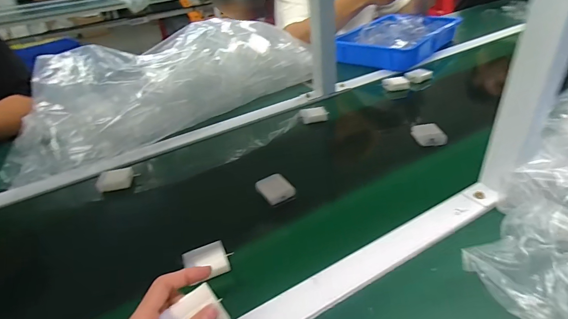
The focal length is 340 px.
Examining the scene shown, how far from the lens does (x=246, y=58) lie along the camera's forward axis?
30.16 inches

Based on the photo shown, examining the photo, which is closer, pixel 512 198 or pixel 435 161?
pixel 512 198

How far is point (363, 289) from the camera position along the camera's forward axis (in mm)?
369

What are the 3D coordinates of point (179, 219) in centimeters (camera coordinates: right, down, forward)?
(-20.1, 11.7, 66.3)

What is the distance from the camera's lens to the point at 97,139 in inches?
26.43

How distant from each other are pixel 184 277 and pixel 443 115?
3.320ft

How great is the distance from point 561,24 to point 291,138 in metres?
0.596

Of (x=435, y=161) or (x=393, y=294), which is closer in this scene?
(x=393, y=294)

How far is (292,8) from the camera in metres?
1.058

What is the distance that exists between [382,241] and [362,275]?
0.189 feet

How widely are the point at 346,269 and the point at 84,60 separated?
2.131 ft

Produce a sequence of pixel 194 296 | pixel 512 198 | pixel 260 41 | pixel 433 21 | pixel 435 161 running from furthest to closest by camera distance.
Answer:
pixel 433 21 → pixel 260 41 → pixel 435 161 → pixel 512 198 → pixel 194 296

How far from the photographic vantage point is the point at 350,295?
1.202 feet

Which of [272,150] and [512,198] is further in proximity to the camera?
[272,150]

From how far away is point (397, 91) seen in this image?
31.59 inches

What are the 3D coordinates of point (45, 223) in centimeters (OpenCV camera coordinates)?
(-52.8, 14.3, 76.5)

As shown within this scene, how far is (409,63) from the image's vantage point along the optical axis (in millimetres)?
856

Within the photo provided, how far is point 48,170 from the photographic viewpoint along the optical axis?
59.2 centimetres

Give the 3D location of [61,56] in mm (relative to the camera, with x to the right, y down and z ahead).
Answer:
(-448, -208, 705)

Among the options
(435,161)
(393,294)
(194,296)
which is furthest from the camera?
(435,161)

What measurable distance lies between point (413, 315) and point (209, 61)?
0.585m

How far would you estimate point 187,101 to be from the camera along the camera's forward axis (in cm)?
69.9

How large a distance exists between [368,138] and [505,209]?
933mm
